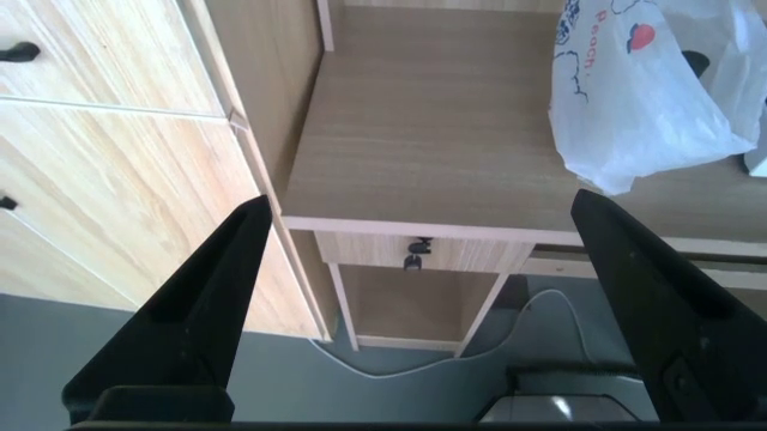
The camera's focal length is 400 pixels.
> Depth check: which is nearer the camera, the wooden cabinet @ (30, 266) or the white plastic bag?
The white plastic bag is in front.
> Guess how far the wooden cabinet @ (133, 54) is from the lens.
0.347 m.
